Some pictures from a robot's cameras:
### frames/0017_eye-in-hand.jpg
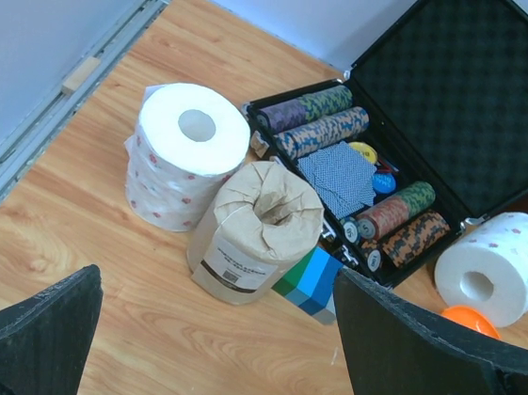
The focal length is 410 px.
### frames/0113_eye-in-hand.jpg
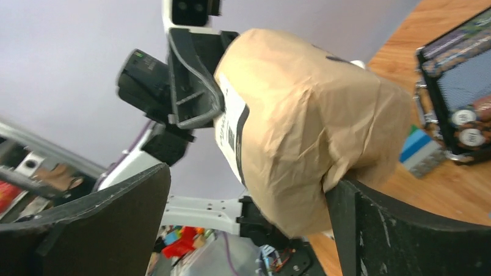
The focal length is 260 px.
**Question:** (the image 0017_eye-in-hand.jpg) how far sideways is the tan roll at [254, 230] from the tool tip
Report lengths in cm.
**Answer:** right: 3.0

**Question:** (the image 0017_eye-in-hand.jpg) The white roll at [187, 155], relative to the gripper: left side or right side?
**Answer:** left

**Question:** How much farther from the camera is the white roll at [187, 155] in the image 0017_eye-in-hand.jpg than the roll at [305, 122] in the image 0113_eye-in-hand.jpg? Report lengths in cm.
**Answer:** 24.7

